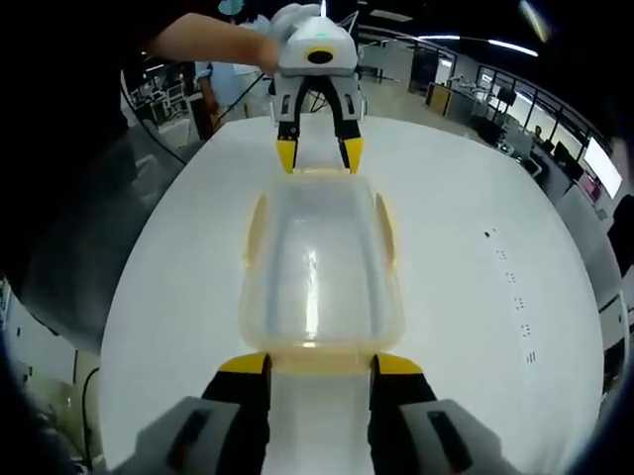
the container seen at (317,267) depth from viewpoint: 21.5 centimeters
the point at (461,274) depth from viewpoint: 22.5 centimeters
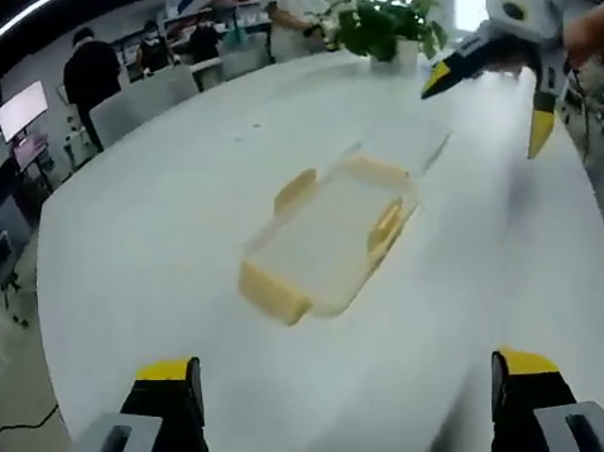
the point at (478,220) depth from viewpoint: 22.3 centimeters
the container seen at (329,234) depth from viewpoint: 24.3 centimeters
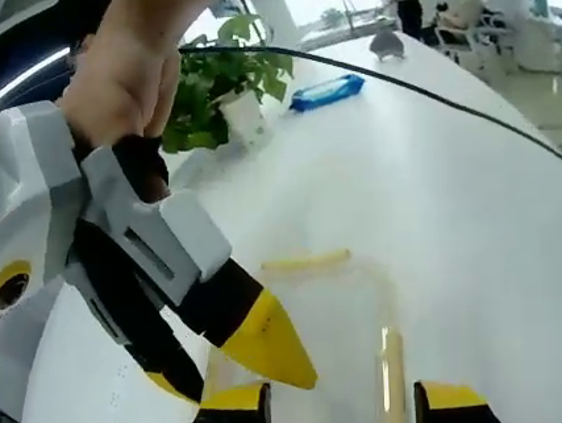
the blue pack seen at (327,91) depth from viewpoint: 61.4 centimeters
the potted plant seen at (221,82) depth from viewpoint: 49.5 centimeters
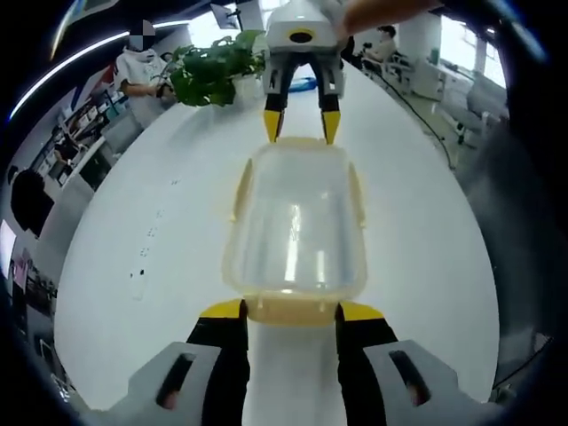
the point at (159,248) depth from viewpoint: 26.5 centimeters
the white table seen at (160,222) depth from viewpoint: 30.0 centimeters
